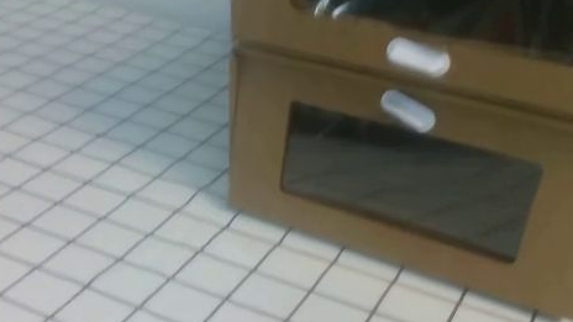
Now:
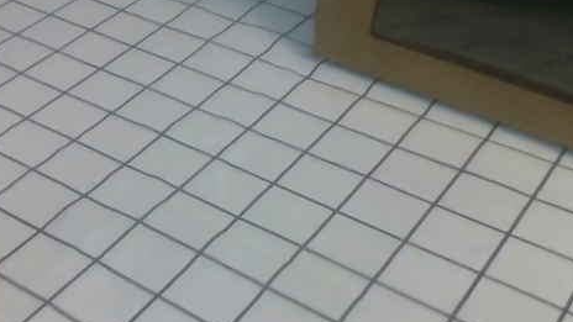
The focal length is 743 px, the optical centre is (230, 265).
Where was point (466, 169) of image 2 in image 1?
[377, 311]
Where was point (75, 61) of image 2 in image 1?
[1, 218]
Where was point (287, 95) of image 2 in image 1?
[206, 245]
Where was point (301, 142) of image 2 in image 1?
[222, 290]
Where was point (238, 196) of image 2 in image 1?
out of view
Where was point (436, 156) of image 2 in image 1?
[349, 299]
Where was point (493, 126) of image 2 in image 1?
[399, 270]
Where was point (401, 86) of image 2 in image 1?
[313, 235]
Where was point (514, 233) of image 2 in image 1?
out of view
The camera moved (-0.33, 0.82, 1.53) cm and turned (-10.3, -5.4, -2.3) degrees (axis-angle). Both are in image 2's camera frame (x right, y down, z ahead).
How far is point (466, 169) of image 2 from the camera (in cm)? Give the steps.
Same point in image 1: (377, 311)
Lens distortion: small
Corrected for the turn = (377, 311) rotated by (10.3, 5.4, 2.3) degrees = (453, 184)
Parallax in y = 184 - 169 = 15 px
Pixels from centre = 184 - 265 = -81 px
Depth = (focal length · move down - pixels from centre · move ahead) / parallax = (743 · 0.82 - (-81) · 1.53) / 15 = (609.26 - (-123.93)) / 15 = 733.19 / 15 = 48.9 cm
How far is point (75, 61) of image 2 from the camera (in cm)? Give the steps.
Same point in image 1: (1, 218)
Lens distortion: small
Corrected for the turn = (1, 218) rotated by (10.3, 5.4, 2.3) degrees = (75, 76)
Parallax in y = 76 - 61 = 15 px
Pixels from centre = 76 - 265 = -189 px
Depth = (focal length · move down - pixels from centre · move ahead) / parallax = (743 · 0.82 - (-189) · 1.53) / 15 = (609.26 - (-289.17)) / 15 = 898.43 / 15 = 59.9 cm
